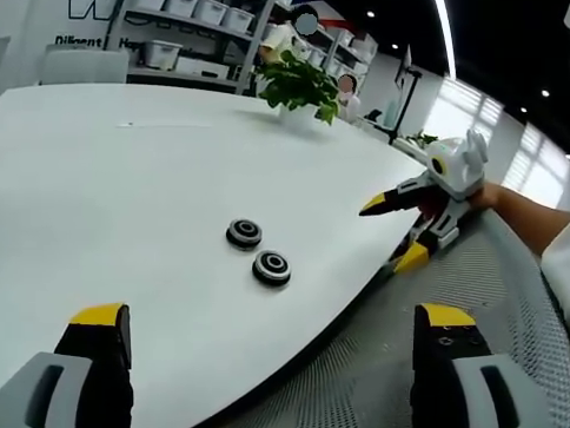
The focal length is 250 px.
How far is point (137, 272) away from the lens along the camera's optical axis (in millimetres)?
211

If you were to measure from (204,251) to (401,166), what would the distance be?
120.0 centimetres

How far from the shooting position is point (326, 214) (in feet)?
1.502

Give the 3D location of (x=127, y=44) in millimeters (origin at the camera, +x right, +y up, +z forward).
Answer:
(-1611, 1694, 1716)

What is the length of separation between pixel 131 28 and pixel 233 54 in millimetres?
1338

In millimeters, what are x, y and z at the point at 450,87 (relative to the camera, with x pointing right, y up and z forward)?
(3875, 2819, 4281)

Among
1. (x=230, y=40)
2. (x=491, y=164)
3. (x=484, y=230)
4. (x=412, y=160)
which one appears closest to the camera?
(x=484, y=230)

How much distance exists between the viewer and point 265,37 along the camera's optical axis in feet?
7.615

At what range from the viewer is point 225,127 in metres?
0.700

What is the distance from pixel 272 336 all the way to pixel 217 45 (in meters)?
3.227

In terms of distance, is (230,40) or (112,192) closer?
(112,192)

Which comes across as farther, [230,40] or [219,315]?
[230,40]

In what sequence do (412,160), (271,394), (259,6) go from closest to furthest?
(271,394) < (412,160) < (259,6)

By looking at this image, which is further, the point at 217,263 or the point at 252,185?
the point at 252,185

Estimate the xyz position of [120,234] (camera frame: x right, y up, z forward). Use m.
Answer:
(-0.186, -0.026, 0.239)

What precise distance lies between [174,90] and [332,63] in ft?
10.691

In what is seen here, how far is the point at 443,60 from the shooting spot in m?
3.864

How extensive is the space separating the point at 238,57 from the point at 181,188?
9.860 feet

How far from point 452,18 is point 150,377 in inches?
181.59

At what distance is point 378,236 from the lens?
0.457 meters

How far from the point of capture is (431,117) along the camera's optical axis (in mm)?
4730

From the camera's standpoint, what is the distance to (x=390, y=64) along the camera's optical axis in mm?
4825

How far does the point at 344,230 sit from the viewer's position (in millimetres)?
430
